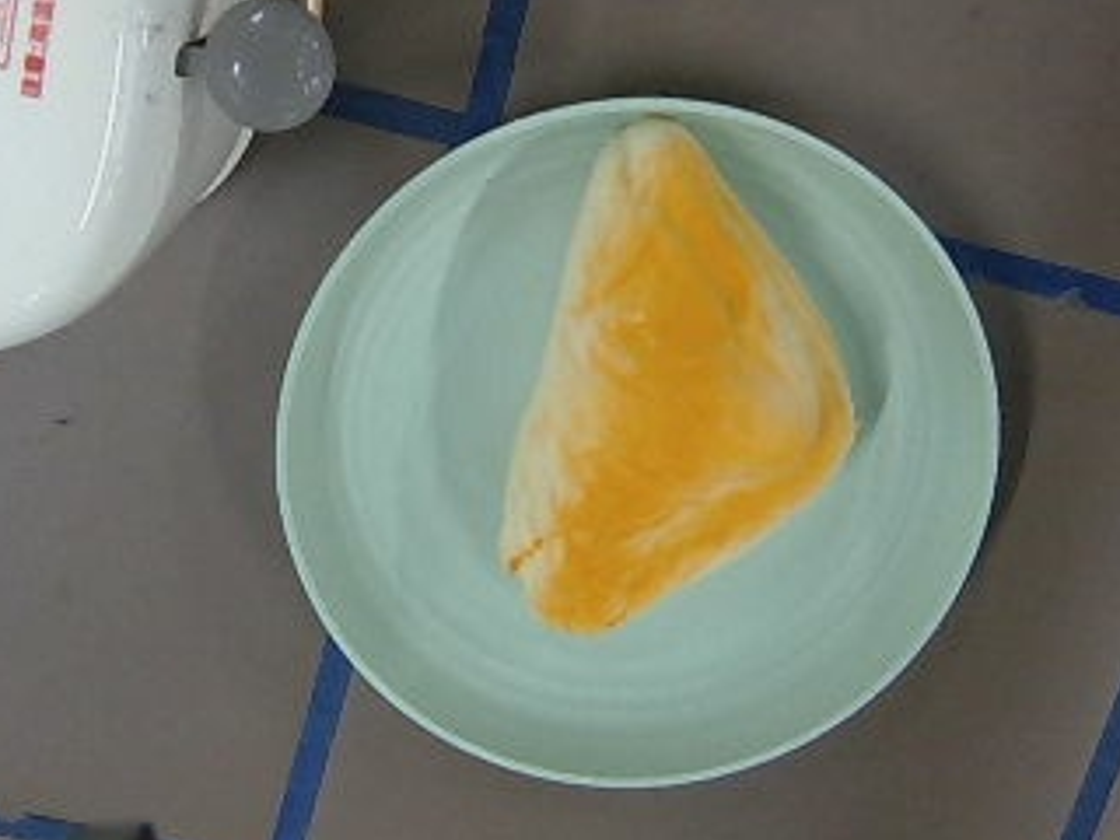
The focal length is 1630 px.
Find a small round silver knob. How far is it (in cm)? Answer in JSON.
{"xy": [264, 61], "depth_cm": 29.4}
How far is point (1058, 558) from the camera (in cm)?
48.0
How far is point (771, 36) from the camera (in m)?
0.44
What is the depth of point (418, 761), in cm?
48.8
